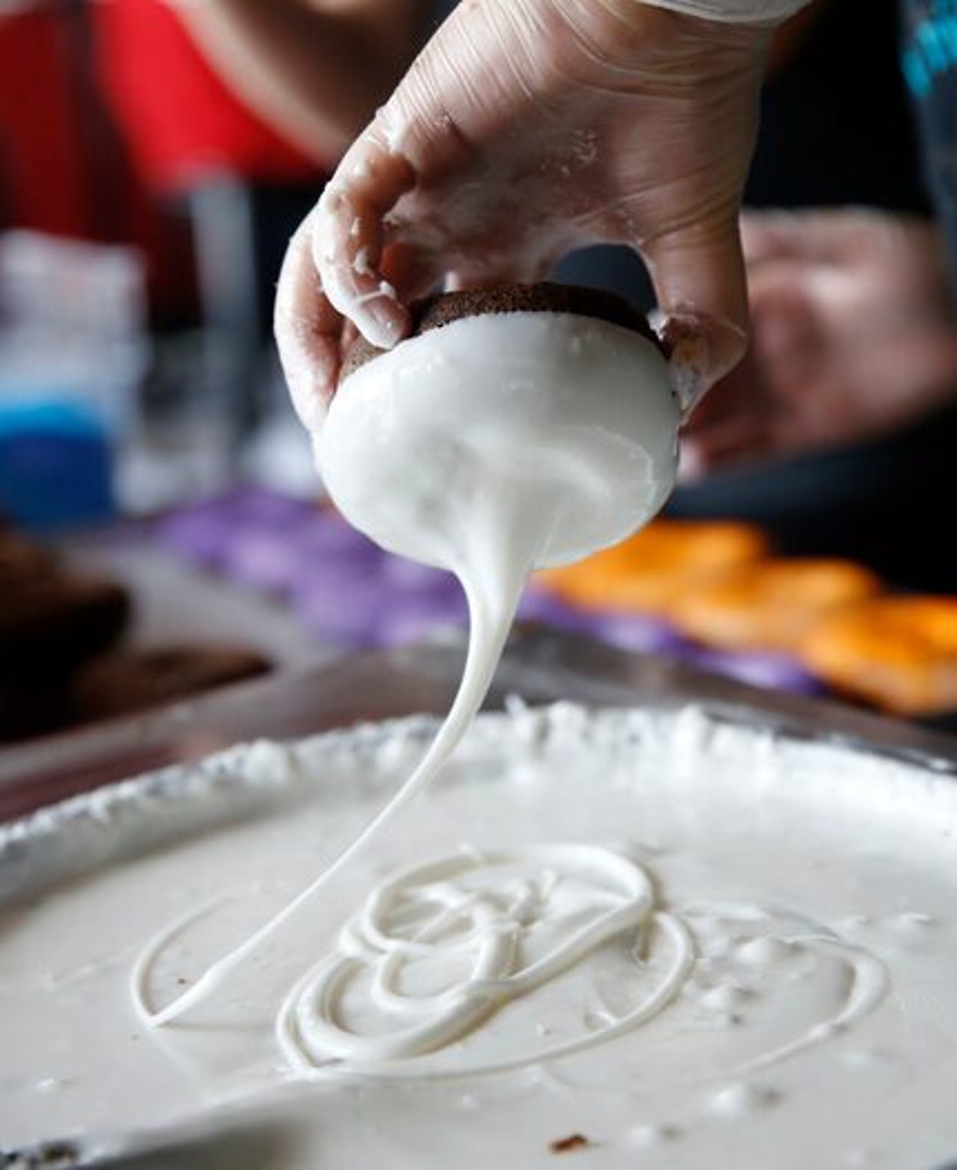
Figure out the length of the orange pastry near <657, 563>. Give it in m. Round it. 0.09
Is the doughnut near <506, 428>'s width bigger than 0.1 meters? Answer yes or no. no
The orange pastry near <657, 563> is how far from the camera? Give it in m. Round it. 0.90
